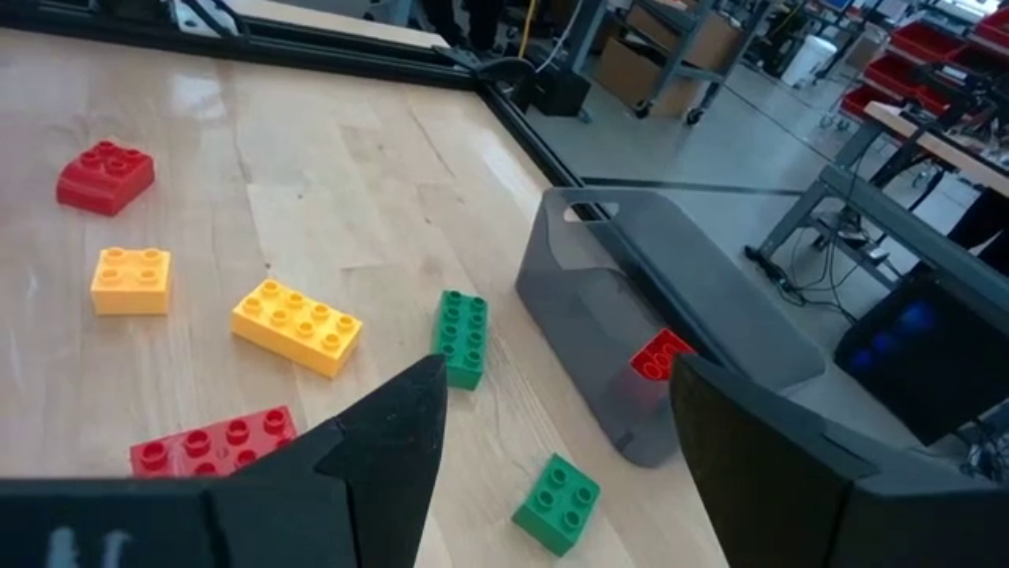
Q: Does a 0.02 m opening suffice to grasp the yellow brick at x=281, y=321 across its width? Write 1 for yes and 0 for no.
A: 0
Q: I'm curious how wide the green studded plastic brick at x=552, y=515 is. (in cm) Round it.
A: 3 cm
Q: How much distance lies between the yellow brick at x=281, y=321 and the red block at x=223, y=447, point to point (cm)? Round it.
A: That's roughly 8 cm.
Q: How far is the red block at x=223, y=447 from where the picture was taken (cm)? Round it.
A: I'd say 22 cm.
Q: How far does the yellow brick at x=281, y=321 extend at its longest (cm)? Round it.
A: Best guess, 6 cm.
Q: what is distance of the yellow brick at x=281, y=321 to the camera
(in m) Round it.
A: It's 0.28 m away.
